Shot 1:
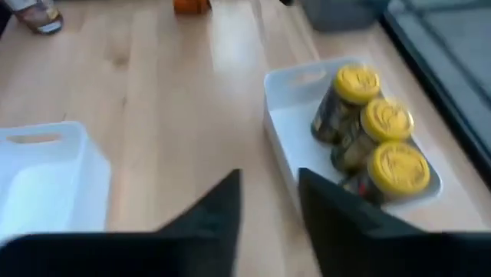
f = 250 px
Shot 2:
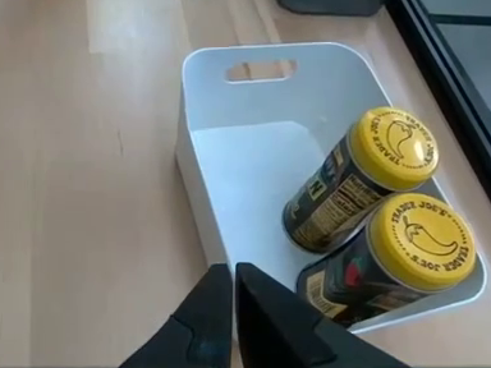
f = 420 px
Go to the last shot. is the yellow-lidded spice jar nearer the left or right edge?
right
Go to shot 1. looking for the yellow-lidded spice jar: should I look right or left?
right
